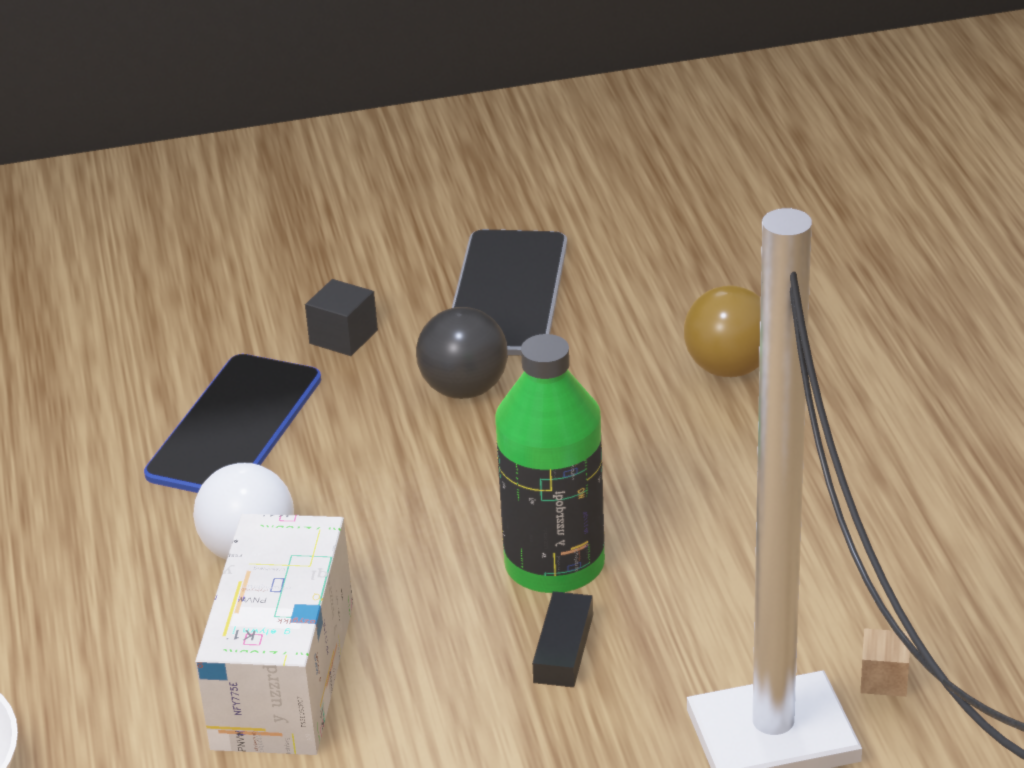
- the ball at (235, 501) vs the surface at (513, 276) closest: The ball at (235, 501)
- the box at (276, 634) depth from viewpoint: 146 cm
- the block at (341, 317) distance to camera: 179 cm
- depth of the surface at (493, 614): 157 cm
- closer: the surface at (260, 361) or the surface at (541, 502): The surface at (541, 502)
- depth at the surface at (267, 527): 154 cm
